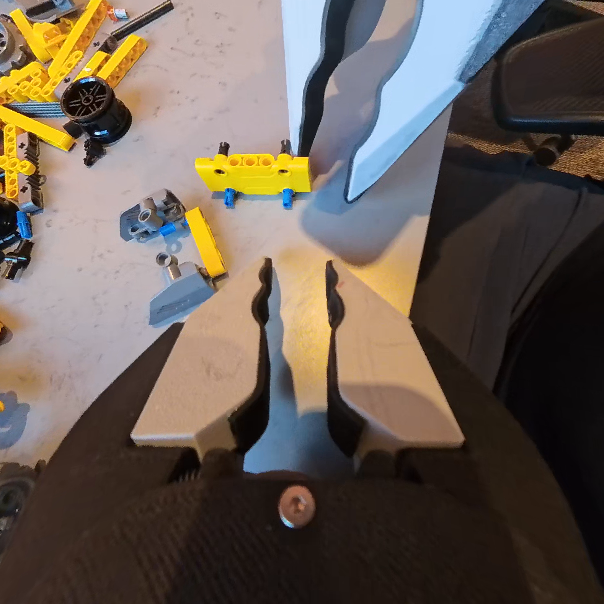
How far away from the viewer does the spot at column 541, row 233 sit? Reply in plain English. Answer: The camera is 236 mm from the spot at column 541, row 233.
How much distance lies between the dark chair at column 585, row 83 and the pale table at column 211, row 23, point to point? Reply in plain English. Answer: Estimated: 256 mm.
In this picture, how far from the camera is the dark chair at column 585, row 83? Reply in plain English. Answer: Roughly 204 mm.
Where along the depth axis is the pale table at column 211, row 23, counting from the camera? Reply in plain English. Answer: I'd estimate 201 mm.
dist the spot at column 484, row 565 to the spot at column 582, row 235? Reply in plain English. Answer: Roughly 277 mm.
With the spot at column 128, row 318 as zero, what's the depth of the spot at column 578, row 121? Reply in plain English. Answer: 43 mm behind.
